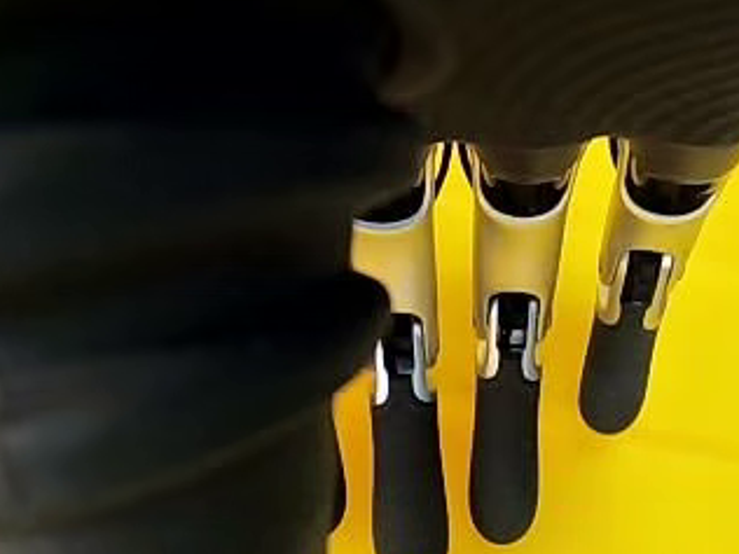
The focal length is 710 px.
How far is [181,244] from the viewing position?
0.160 ft

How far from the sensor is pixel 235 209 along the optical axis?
0.050 meters

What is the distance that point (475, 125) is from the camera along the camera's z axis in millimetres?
82

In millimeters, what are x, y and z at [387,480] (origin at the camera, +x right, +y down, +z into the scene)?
(3, 40, 135)

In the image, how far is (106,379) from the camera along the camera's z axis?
0.049 m

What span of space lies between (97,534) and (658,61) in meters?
0.066

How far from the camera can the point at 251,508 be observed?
0.056 meters

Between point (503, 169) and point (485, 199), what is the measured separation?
15mm

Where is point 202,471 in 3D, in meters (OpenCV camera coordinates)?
(-0.012, 0.014, 0.052)

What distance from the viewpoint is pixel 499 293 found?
0.442ft

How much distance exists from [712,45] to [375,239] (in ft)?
0.222

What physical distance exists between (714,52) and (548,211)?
0.177 feet

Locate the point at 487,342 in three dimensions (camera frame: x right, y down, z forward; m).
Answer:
(0.024, 0.013, 0.139)

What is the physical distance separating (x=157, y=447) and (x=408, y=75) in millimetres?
38

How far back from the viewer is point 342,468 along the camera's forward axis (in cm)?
14.5

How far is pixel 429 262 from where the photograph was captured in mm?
134

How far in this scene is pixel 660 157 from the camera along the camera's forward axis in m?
0.103
